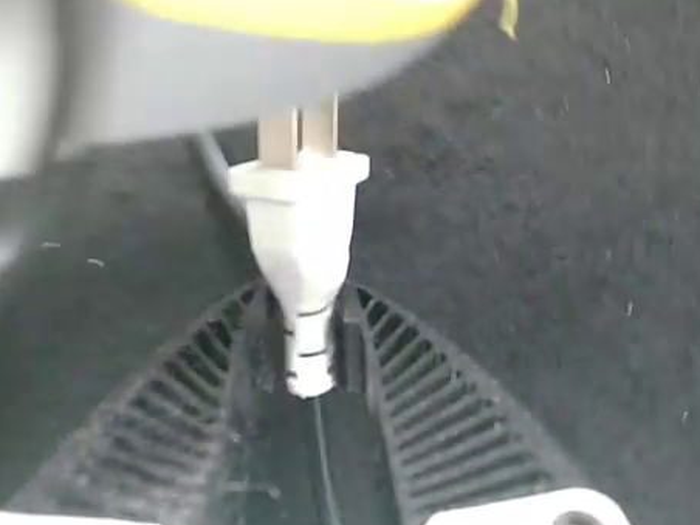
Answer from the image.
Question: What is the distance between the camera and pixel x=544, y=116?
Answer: I'd say 18.3 cm.

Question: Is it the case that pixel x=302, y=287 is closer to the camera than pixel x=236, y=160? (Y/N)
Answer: Y

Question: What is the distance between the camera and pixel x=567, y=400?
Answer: Estimated at 17.3 cm.

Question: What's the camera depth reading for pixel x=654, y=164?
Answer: It's about 18.5 cm away.

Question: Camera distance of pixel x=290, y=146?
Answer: 11.0 cm from the camera.

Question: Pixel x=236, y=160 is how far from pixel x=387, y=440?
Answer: Around 9.7 cm, point to point.

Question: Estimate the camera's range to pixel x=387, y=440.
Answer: Pixel x=387, y=440 sits about 9.5 cm away.

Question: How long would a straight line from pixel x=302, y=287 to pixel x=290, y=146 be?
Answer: approx 2.6 cm

